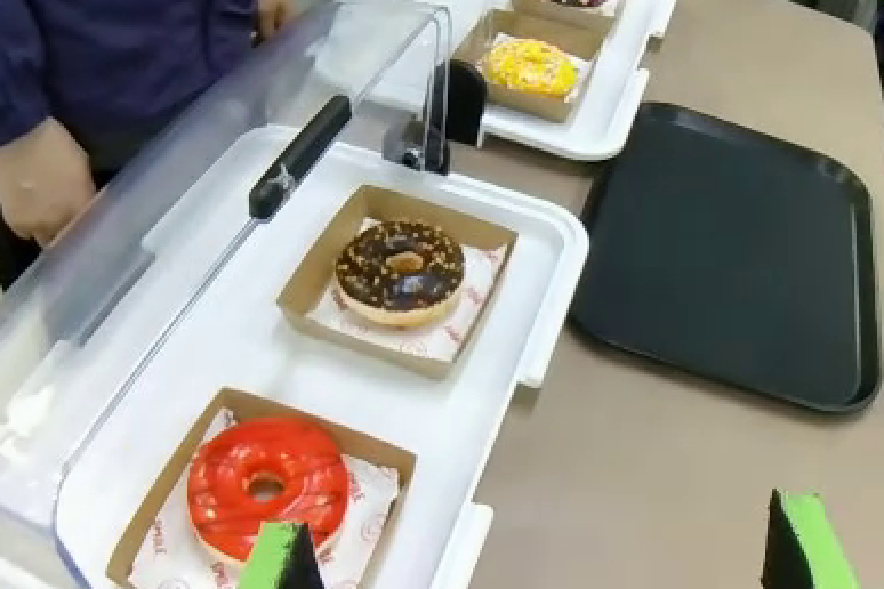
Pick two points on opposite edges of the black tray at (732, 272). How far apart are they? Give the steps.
Real span ≈ 26.9 cm
Edges: (585, 208), (874, 300)
Span in the image = √((874 − 585)² + (300 − 208)²) = 303 px
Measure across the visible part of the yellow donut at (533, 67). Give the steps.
Real span ≈ 9.0 cm
Edges: (486, 59), (576, 74)
Span in the image = √((576 − 486)² + (74 − 59)²) = 91 px
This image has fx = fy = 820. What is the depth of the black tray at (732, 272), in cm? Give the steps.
Depth = focal length × real span / span in the image = 820 × 26.9 / 303 = 72.8 cm
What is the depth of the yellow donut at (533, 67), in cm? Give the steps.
Depth = focal length × real span / span in the image = 820 × 9.0 / 91 = 81.1 cm
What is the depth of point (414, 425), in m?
0.522
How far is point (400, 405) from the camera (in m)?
0.531
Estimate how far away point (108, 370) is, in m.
0.312
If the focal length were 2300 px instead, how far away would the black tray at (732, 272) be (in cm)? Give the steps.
Depth = focal length × real span / span in the image = 2300 × 26.9 / 303 = 204.2 cm
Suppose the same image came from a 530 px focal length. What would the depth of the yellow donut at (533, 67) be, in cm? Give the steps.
Depth = focal length × real span / span in the image = 530 × 9.0 / 91 = 52.4 cm
